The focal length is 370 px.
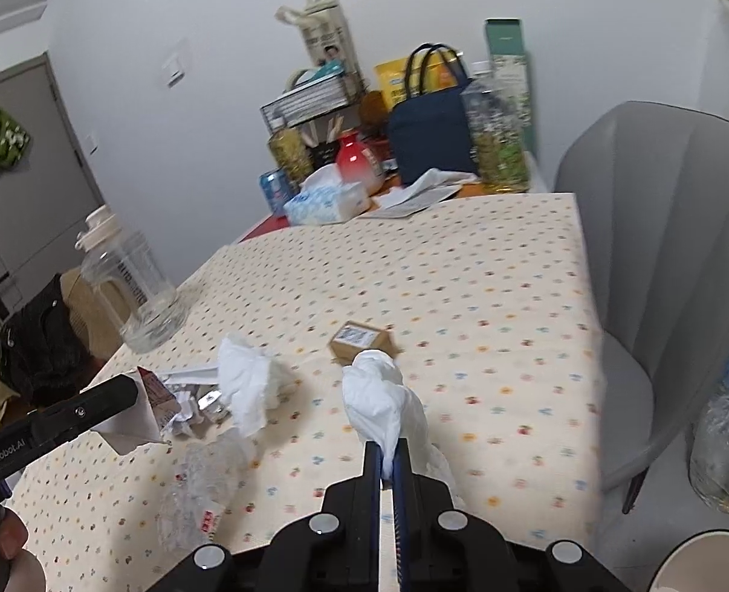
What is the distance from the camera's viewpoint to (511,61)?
0.71 meters

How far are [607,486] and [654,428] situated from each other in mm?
124

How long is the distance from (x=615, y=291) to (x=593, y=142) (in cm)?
29.1

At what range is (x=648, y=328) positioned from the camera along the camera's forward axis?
51.8 cm

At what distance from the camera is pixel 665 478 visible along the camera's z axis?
2.159ft

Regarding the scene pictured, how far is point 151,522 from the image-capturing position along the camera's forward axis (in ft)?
0.75

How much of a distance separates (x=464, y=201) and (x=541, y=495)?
0.47 metres

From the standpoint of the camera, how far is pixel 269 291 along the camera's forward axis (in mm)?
509

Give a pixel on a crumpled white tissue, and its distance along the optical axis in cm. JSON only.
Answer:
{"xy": [381, 400], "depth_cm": 12.2}

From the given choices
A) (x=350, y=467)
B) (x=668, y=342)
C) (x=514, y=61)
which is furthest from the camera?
(x=514, y=61)

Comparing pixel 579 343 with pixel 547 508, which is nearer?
pixel 547 508

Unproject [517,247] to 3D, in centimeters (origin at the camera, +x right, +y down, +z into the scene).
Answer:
(17.9, -6.2, 41.2)

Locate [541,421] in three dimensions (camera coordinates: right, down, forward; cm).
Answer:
(11.7, 8.0, 21.3)

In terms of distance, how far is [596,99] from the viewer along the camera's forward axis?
727 mm

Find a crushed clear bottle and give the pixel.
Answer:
(206, 478)

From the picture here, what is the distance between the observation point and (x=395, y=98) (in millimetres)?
779

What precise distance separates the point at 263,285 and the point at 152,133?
1205 mm

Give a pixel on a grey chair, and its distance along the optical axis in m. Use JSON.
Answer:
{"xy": [677, 279], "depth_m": 0.428}

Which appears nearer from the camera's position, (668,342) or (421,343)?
(421,343)

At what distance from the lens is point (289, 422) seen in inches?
11.16
